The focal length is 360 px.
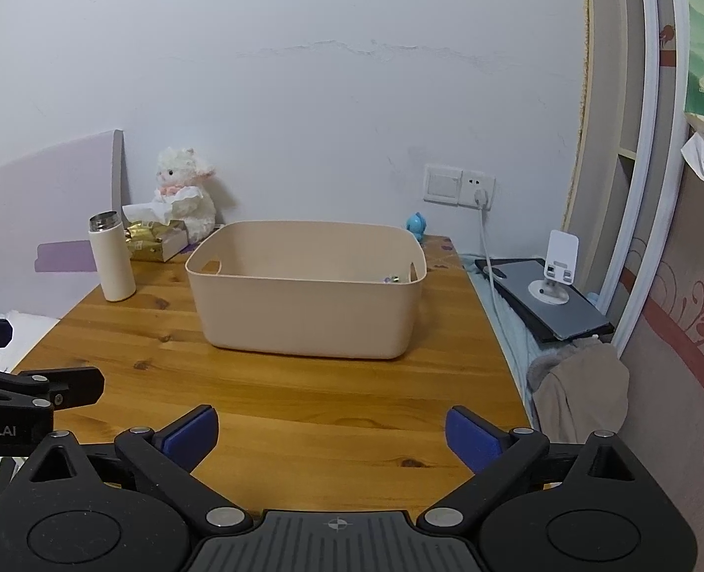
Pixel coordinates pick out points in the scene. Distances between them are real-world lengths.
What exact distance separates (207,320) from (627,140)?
101.4 cm

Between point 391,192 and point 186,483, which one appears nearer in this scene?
point 186,483

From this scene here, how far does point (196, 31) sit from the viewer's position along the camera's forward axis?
2.230ft

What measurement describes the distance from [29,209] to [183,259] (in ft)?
2.145

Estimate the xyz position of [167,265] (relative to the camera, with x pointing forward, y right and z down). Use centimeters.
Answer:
(69.7, -37.8, -4.8)

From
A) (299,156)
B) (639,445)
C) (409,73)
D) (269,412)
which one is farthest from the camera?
(299,156)

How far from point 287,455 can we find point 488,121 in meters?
0.807

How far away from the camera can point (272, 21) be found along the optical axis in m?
0.676

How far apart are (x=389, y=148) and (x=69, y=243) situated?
0.903 m

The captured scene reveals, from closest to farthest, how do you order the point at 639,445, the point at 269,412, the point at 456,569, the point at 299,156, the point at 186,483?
the point at 456,569, the point at 186,483, the point at 269,412, the point at 639,445, the point at 299,156

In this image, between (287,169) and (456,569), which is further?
(287,169)

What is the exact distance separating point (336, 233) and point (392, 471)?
373 mm

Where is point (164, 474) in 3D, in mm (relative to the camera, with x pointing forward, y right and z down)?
(63, -39, 39)

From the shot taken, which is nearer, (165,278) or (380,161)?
(165,278)

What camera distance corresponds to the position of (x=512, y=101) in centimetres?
73.8

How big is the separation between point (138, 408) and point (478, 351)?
1.463 feet

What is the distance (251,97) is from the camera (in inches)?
30.16

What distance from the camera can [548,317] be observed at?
0.665m

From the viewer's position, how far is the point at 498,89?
72.9cm

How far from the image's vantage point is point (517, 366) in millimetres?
612

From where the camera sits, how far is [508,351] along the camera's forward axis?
0.637 meters

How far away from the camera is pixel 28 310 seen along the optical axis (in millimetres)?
899

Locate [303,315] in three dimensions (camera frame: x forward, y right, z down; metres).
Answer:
(0.417, -0.055, 0.034)
